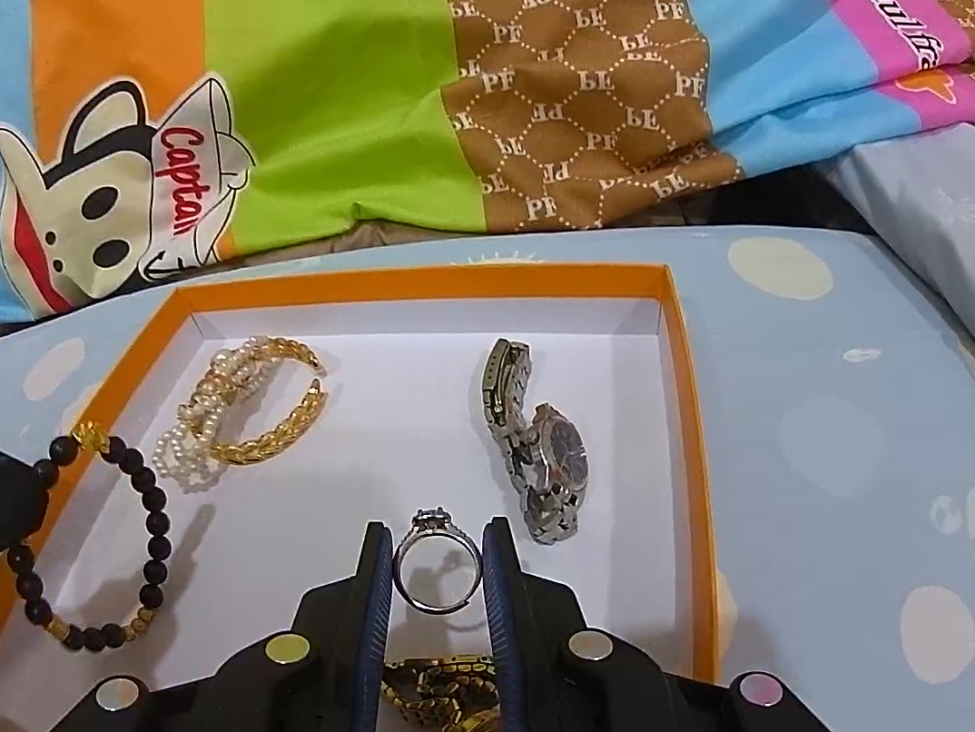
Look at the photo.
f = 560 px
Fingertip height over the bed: 0.022 m
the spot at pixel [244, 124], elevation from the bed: 0.064 m
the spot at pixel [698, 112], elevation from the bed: 0.048 m
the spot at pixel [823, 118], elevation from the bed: 0.048 m
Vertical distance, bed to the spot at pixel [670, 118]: 0.044 m
